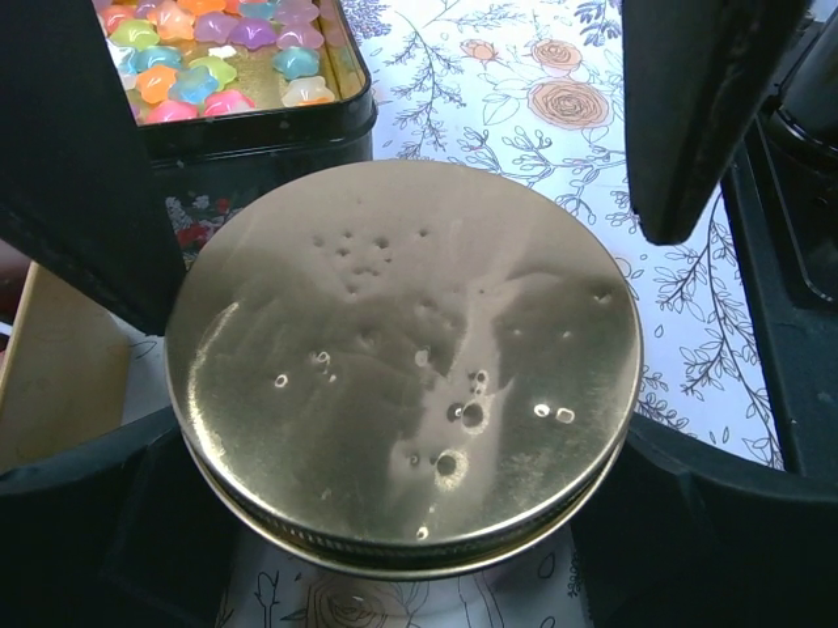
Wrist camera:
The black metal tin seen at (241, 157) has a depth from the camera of one hundred forty-four millimetres.
